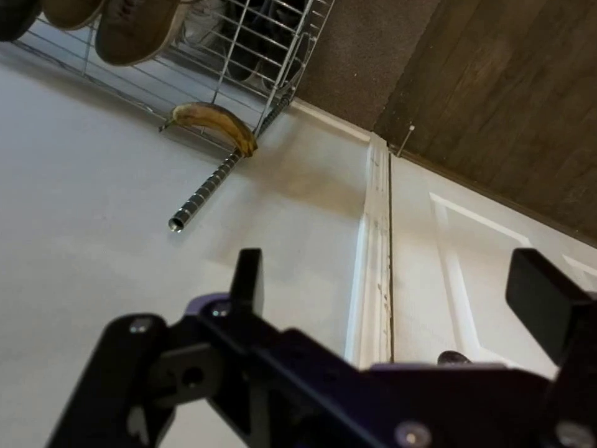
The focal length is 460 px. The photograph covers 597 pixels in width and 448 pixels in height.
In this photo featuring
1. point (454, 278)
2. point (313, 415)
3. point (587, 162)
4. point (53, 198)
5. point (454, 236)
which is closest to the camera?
point (313, 415)

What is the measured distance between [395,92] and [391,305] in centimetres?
88.0

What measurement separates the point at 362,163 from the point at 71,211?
79.9cm

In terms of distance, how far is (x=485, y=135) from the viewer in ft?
4.723

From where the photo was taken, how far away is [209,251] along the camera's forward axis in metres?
0.646

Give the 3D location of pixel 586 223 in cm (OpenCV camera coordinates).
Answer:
(97.0, -0.1, 152.9)

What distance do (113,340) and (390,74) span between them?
1.411 meters

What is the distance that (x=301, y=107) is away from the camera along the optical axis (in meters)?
1.417

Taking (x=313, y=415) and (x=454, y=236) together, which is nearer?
(x=313, y=415)

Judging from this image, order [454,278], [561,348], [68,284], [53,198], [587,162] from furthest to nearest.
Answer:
1. [587,162]
2. [454,278]
3. [53,198]
4. [68,284]
5. [561,348]

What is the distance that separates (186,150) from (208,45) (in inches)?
20.18

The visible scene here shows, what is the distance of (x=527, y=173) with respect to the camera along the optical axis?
58.17 inches

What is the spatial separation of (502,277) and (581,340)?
3.253ft

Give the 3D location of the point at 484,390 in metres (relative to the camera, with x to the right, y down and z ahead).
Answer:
(0.037, 0.033, 0.090)

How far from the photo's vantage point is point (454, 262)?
0.963 m

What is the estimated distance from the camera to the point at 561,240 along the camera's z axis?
142.6 cm

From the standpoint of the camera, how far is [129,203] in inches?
26.07

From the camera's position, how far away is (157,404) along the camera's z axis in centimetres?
11.1

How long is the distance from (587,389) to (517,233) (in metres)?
1.349

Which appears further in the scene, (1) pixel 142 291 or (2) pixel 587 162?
(2) pixel 587 162

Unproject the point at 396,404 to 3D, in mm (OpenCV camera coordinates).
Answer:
(16, 30, 76)

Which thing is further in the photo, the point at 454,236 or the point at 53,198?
the point at 454,236

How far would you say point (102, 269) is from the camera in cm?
53.9
